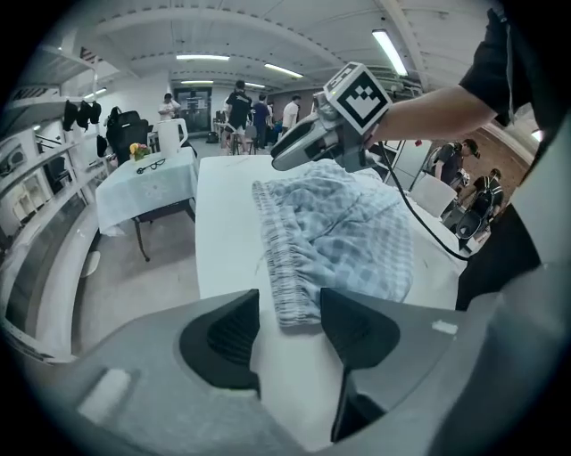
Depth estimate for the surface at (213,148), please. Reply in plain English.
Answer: Around 3646 millimeters.
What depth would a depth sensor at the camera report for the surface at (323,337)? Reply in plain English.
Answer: 97 millimeters from the camera.
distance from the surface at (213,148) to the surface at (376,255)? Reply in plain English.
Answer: 4931 millimeters
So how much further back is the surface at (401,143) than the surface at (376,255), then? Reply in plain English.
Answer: That's about 1858 millimeters.
